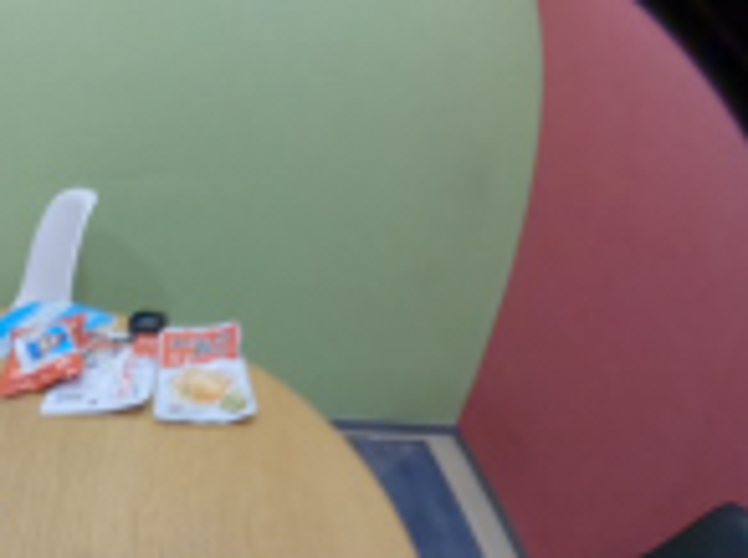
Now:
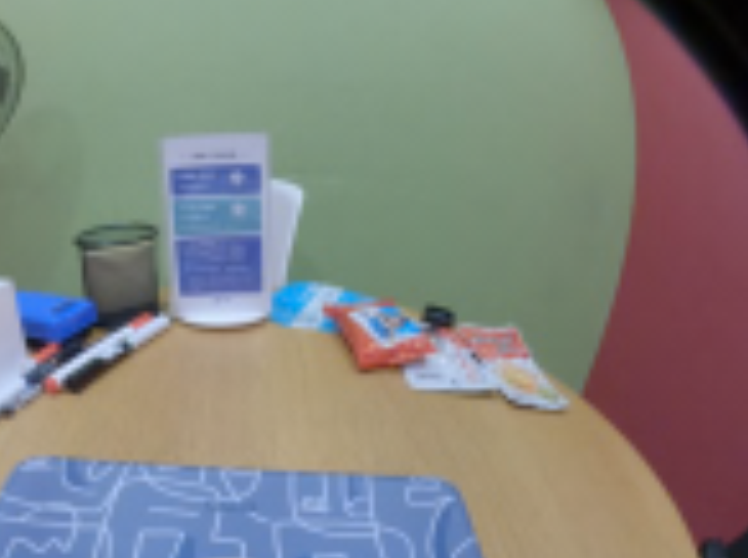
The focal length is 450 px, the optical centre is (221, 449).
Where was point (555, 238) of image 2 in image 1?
[429, 216]
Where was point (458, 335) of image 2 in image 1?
[152, 342]
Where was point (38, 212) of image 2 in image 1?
out of view
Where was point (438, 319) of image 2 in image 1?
[143, 327]
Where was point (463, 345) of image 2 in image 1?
[146, 354]
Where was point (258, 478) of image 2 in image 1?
out of view
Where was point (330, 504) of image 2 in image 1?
out of view
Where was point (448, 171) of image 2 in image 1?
[293, 156]
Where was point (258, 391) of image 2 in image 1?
out of view
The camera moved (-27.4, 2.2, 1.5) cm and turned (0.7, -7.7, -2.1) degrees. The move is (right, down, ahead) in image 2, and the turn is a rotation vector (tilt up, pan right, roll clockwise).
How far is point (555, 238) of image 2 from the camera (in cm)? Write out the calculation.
In image 1: (429, 216)
Lens distortion: too large to triangulate
Estimated depth: about 95.9 cm
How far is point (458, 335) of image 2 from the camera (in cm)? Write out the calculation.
In image 1: (152, 342)
Lens distortion: too large to triangulate
Estimated depth: about 44.5 cm
